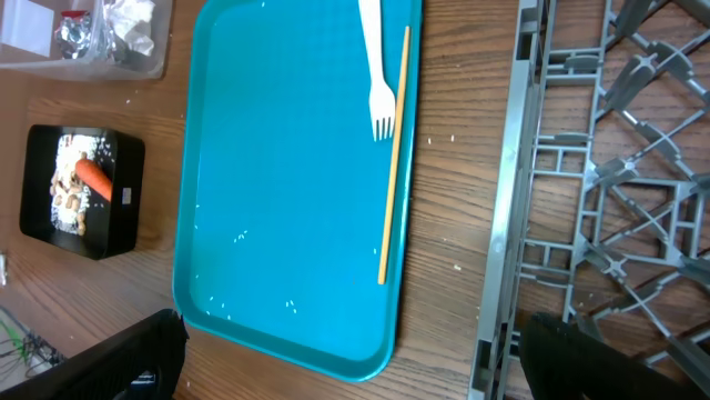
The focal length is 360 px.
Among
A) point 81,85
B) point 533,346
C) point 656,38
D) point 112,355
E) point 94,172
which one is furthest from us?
point 81,85

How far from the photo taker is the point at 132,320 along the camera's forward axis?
0.522 metres

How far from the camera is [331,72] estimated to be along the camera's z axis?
374mm

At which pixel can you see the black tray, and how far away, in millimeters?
[44,211], 637 millimeters

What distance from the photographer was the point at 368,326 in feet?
1.123

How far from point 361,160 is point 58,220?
1.943 feet

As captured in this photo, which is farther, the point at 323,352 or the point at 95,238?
the point at 95,238

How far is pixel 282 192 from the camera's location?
1.302 ft

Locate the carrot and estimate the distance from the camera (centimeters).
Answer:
[93, 178], 53.8 centimeters

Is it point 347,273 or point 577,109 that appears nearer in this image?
point 577,109

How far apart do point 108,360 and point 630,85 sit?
0.282 m

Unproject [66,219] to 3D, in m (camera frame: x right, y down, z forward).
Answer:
(-0.490, 0.036, 0.610)

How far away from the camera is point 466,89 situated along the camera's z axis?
0.312 meters

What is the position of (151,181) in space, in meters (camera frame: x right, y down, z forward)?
(-0.287, -0.024, 0.513)

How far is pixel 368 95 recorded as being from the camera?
353 mm

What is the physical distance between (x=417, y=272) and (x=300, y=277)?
5.03 inches

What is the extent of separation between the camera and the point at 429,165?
0.325m

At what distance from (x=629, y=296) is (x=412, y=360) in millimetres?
177

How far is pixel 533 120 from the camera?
0.234m
